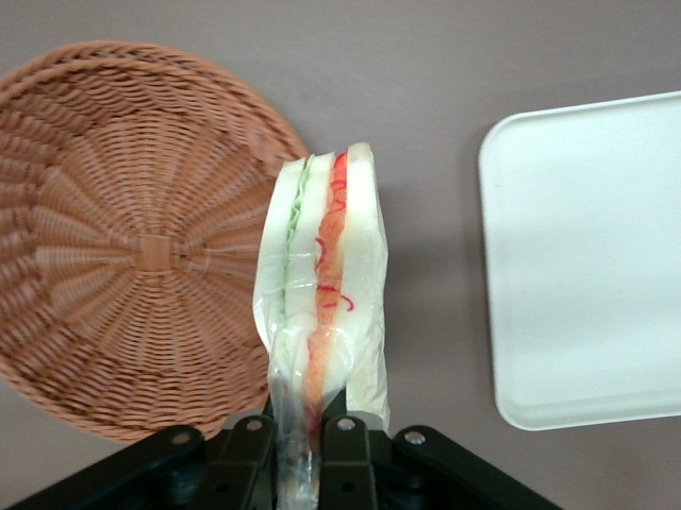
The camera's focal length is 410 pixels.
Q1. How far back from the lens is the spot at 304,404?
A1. 131 millimeters

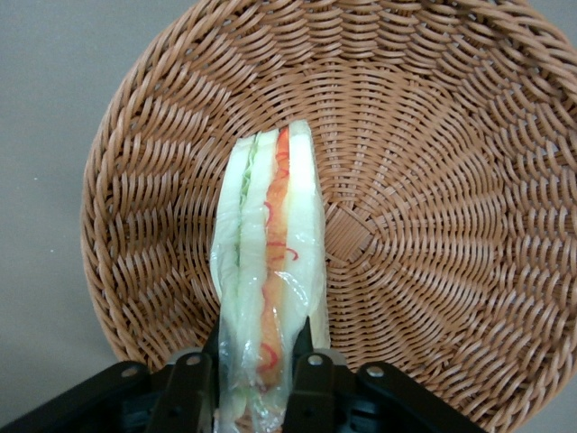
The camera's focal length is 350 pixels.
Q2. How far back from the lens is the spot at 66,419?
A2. 90 millimeters

